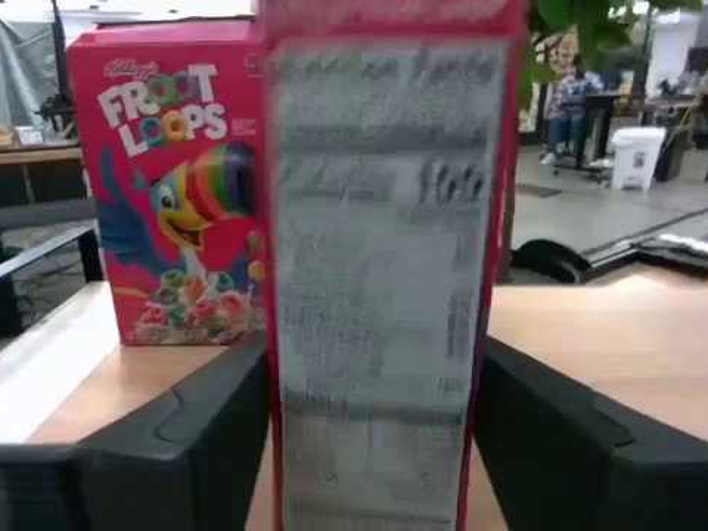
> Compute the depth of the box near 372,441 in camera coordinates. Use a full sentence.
From where the picture was taken, the box near 372,441 is about 90 millimetres away.
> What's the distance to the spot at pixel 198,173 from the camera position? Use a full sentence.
In this image, the depth of the spot at pixel 198,173 is roughly 185 millimetres.
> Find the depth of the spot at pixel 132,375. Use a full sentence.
From the lens, the spot at pixel 132,375 is about 181 millimetres away.
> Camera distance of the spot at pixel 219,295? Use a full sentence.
Along the camera's viewing axis, the spot at pixel 219,295 is 198 millimetres out.
